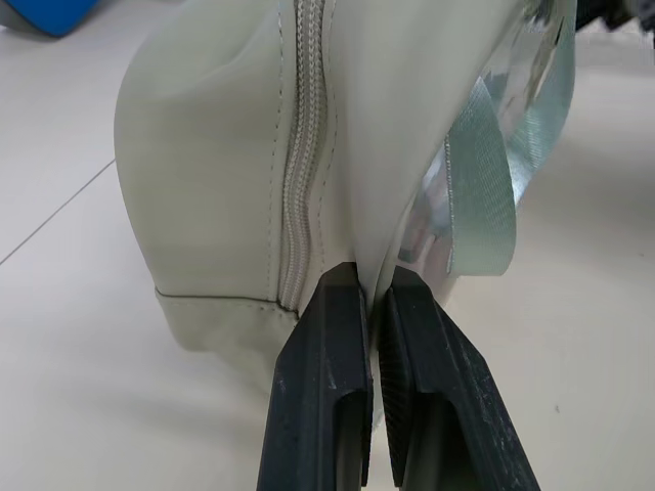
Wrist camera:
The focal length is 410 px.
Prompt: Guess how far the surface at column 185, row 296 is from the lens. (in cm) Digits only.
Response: 13.8

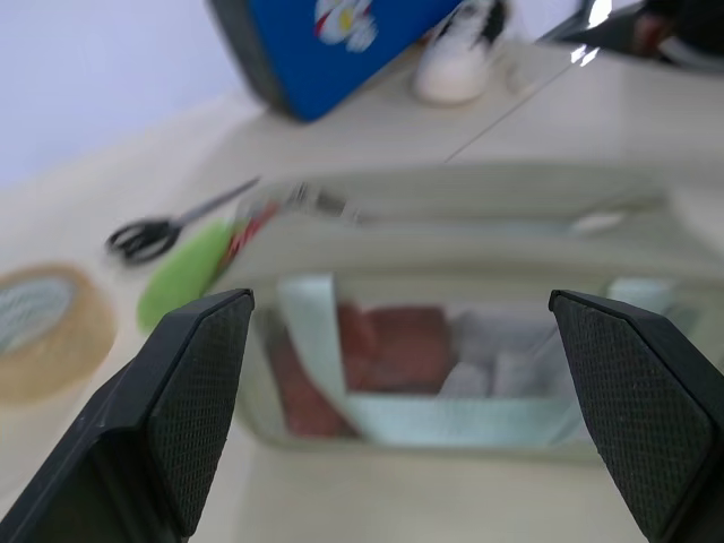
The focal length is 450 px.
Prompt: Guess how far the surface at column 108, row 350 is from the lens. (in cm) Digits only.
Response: 35.4

